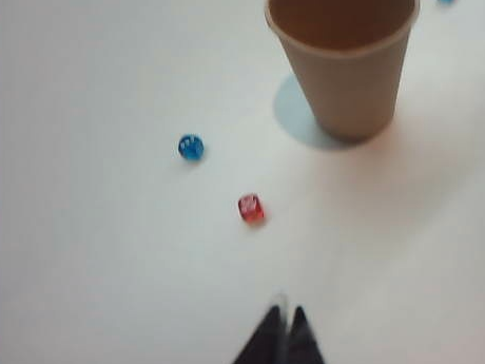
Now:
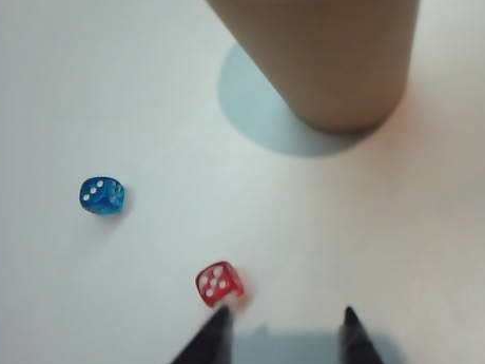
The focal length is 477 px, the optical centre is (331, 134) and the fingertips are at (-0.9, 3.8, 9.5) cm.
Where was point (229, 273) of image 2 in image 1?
[258, 201]
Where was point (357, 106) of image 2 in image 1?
[356, 122]
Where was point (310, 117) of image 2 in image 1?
[328, 127]
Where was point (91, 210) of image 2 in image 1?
[182, 154]
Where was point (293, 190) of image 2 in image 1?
[308, 167]
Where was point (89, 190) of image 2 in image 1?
[184, 141]
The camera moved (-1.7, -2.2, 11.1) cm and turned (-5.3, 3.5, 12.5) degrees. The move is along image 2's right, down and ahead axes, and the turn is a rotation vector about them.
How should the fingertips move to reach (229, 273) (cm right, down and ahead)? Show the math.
Match in image 1: (258, 201)
Lens distortion: small
Corrected for the turn = (258, 201) rotated by (5.3, -3.5, -12.5) degrees = (241, 175)
Parallax in y = 175 - 273 = -98 px
Pixels from centre = 175 - 134 = 41 px
Depth = (focal length × move down - pixels from centre × move ahead) / parallax = (477 × (-2.2) - 41 × 11.1) / (-98) = (-1049.4 - 455.1) / (-98) = -1504.5 / (-98) = 15.4 cm
Right of the camera = (x - centre x) × depth / focal length = (229 - 331) × 15.4 / 477 = -3.3 cm
Down from the camera = (y - centre y) × depth / focal length = (273 - 134) × 15.4 / 477 = 4.5 cm
From the fingertips = (right, down, depth) - fingertips = (-3.3, 4.5, 15.4) - (-0.9, 3.8, 9.5) = (-2.4, 0.7, 5.9) cm
Between the fingers? no
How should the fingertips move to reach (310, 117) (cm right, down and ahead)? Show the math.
Match in image 1: (328, 127)
Lens distortion: small
Corrected for the turn = (328, 127) rotated by (5.3, -3.5, -12.5) degrees = (293, 87)
Parallax in y = 87 - 117 = -30 px
Pixels from centre = 87 - 134 = -47 px
Depth = (focal length × move down - pixels from centre × move ahead) / parallax = (477 × (-2.2) - (-47) × 11.1) / (-30) = (-1049.4 - (-521.7)) / (-30) = -527.7 / (-30) = 17.6 cm
Right of the camera = (x - centre x) × depth / focal length = (310 - 331) × 17.6 / 477 = -0.8 cm
Down from the camera = (y - centre y) × depth / focal length = (117 - 134) × 17.6 / 477 = -0.6 cm
From the fingertips = (right, down, depth) - fingertips = (-0.8, -0.6, 17.6) - (-0.9, 3.8, 9.5) = (0.1, -4.4, 8.1) cm
Between the fingers? no
